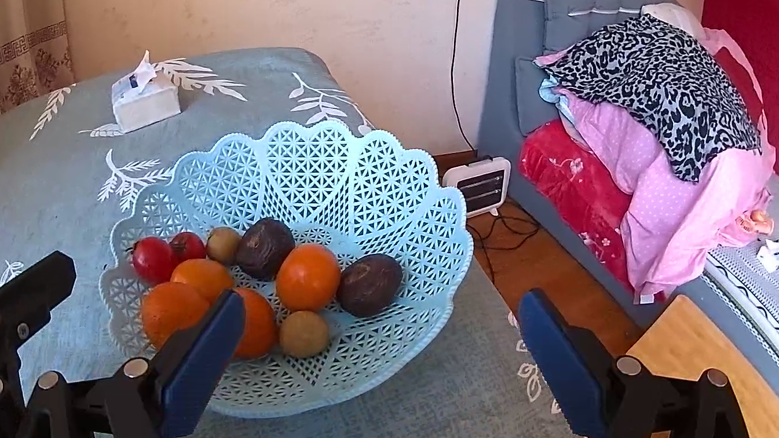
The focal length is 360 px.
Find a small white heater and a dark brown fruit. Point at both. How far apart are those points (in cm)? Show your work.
Small white heater: pixel (481, 182), depth ≈ 134.0 cm
Dark brown fruit: pixel (371, 281), depth ≈ 18.9 cm
Difference in the image plane ≈ 41.1 cm
Depth difference = 134.0 - 18.9 = 115.1 cm
Distance = sqrt(difference in the image plane^2 + depth difference^2) = sqrt(41.1^2 + 115.1^2) = 122.2 cm
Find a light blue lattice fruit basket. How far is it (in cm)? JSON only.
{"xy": [355, 195], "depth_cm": 26.1}
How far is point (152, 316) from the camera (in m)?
0.14
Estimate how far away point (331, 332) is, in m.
0.19
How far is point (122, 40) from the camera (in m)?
0.91
